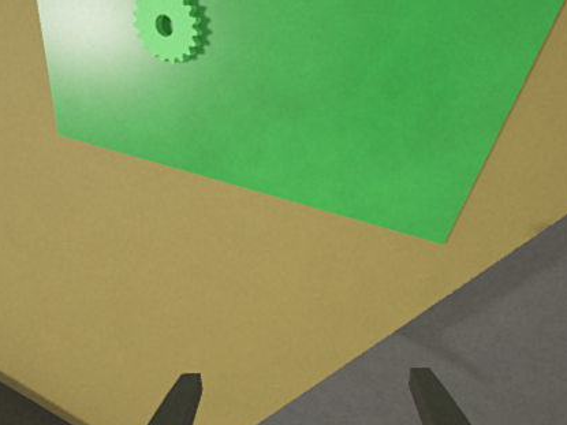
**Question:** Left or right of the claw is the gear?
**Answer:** To grasp the gear, the jaws have to slide left.

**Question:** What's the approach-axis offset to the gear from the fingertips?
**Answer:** The gear lies ahead of the gripper tips, along the gripper axis, by 0.17m.

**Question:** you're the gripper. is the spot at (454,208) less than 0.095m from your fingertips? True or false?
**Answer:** False

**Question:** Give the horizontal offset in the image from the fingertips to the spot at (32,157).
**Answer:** The lateral move that lines the hand up with the spot at (32,157) is 0.26m to the left.

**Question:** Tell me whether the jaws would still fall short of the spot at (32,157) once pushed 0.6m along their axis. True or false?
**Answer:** False

